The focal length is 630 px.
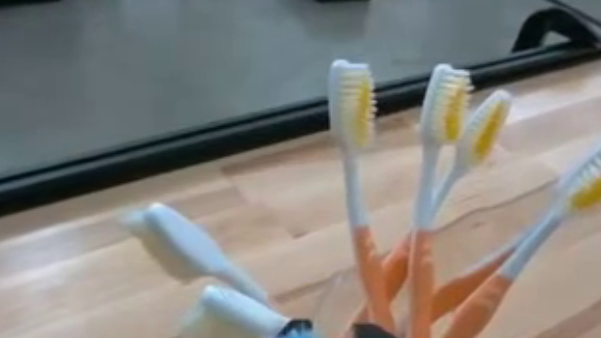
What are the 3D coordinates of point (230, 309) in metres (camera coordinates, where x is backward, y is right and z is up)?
(-0.162, -0.018, -0.037)

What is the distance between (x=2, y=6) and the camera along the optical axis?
99.38 inches

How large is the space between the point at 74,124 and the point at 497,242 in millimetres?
1748

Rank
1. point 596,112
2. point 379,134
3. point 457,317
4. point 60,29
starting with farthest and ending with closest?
point 60,29 → point 596,112 → point 379,134 → point 457,317

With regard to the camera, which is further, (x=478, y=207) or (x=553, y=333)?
(x=478, y=207)

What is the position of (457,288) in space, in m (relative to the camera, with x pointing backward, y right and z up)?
(-0.250, 0.063, -0.048)

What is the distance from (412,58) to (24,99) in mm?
1455

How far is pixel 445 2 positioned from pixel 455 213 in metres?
2.787

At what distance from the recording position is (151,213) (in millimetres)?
175

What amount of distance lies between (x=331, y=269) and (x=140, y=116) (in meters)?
1.734

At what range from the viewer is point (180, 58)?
235.3 centimetres

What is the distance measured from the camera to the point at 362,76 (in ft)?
0.757

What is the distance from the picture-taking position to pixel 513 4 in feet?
10.310

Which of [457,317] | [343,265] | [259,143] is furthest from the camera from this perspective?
[259,143]

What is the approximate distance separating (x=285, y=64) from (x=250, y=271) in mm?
2077

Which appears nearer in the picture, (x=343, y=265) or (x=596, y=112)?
(x=343, y=265)

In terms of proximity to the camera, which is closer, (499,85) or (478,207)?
(478,207)

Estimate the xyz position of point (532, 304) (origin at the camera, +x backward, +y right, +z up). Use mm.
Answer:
(-383, 142, -84)

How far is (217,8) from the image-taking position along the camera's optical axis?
2741 millimetres

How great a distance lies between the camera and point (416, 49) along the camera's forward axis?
2628mm

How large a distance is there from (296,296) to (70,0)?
2578 mm

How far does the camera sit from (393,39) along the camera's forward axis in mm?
2689

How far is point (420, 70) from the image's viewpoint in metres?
2.489
